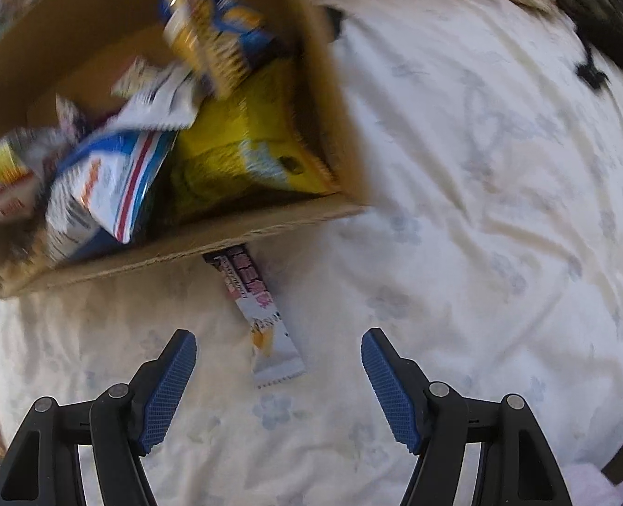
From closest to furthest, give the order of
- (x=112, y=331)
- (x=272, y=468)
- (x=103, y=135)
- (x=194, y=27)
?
(x=194, y=27)
(x=103, y=135)
(x=272, y=468)
(x=112, y=331)

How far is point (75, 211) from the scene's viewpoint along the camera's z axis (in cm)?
9.5

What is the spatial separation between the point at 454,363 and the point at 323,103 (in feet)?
0.50

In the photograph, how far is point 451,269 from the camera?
0.16 meters

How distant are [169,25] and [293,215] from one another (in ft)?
0.35

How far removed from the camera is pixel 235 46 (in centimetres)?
9.7

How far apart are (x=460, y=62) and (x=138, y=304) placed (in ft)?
1.08

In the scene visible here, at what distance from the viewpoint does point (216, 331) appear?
0.531ft

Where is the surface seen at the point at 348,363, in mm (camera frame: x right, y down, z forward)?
(22, 62, 151)

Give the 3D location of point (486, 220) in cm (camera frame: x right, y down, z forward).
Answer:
(11.4, -2.1, 15.9)

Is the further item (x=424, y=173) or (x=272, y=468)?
(x=424, y=173)

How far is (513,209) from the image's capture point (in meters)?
0.15

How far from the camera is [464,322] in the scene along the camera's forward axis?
146 millimetres

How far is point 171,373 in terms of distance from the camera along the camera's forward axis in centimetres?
8.1

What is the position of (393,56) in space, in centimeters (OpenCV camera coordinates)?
(7.6, -16.7, 19.5)

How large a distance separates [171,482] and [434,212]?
25.3cm

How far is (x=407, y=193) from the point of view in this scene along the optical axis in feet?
0.55

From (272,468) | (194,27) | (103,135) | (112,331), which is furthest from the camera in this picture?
(112,331)

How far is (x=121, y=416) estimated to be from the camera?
0.181ft

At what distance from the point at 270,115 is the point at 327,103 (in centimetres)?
4.4

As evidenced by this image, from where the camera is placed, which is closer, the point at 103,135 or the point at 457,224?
the point at 103,135

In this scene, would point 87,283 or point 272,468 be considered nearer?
point 272,468

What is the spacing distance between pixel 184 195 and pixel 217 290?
62 millimetres
